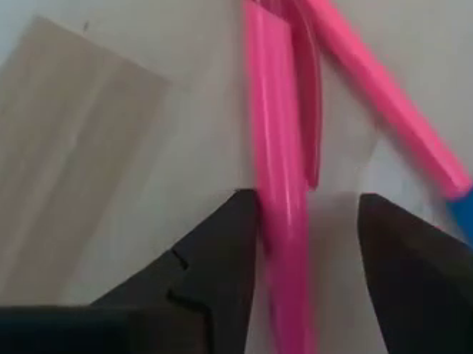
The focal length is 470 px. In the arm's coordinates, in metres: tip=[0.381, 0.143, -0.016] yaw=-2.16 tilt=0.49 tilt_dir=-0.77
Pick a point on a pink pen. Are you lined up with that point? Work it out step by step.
Pink pen: at (286, 172)
Spot straight below the gripper: (308, 211)
Offset right in the image ≈ -0.007 m
Offset up in the image ≈ 0.009 m
Image right, in the arm's axes = (cos(yaw), sin(yaw)) = (cos(-2.16), sin(-2.16)) = (-0.556, -0.831)
Image up, in the arm's axes = (-sin(yaw), cos(yaw)) = (0.831, -0.556)
Move = offset right × image right + offset up × image up = -0.007 × (-0.556, -0.831) + 0.009 × (0.831, -0.556) = (0.011, 0.001) m
Goal = tip + move = (0.381, 0.143) + (0.011, 0.001) = (0.392, 0.144) m
Distance to move = √(0.011² + 0.001²) = 0.011 m
Lined up (within 0.02 m)? 0.011 < 0.02, so yes
